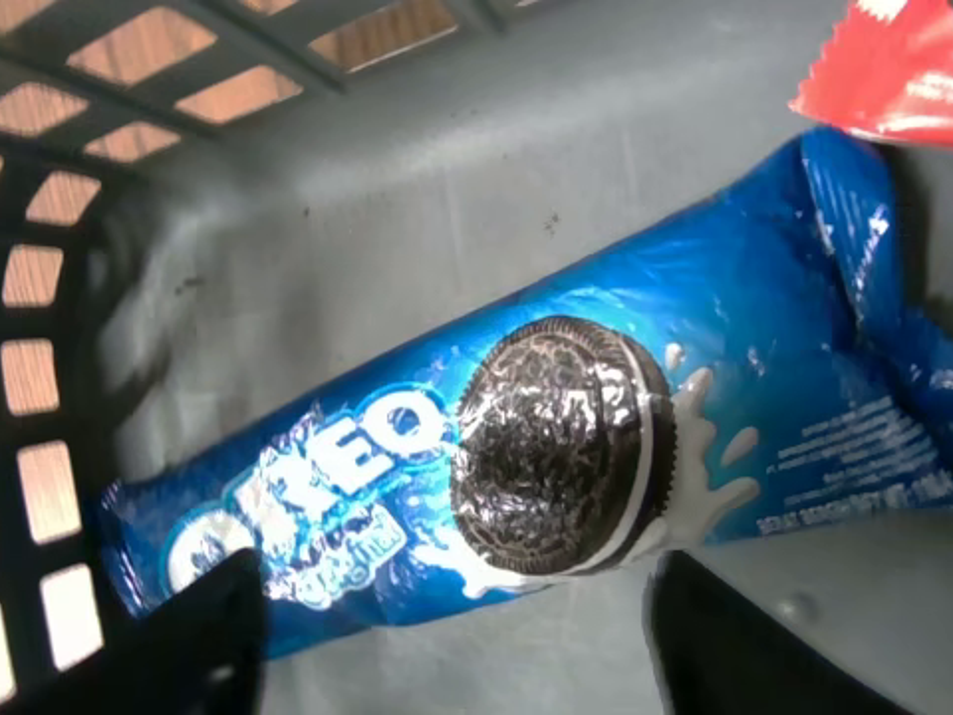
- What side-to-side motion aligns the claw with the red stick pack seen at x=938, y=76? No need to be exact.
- About 7 cm to the right, I think.
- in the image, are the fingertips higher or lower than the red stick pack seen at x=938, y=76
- In the image, the fingertips appear lower than the red stick pack seen at x=938, y=76.
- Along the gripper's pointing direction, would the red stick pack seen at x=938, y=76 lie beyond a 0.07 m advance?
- No
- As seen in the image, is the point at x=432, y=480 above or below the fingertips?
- In the image, the point at x=432, y=480 is above the fingertips.
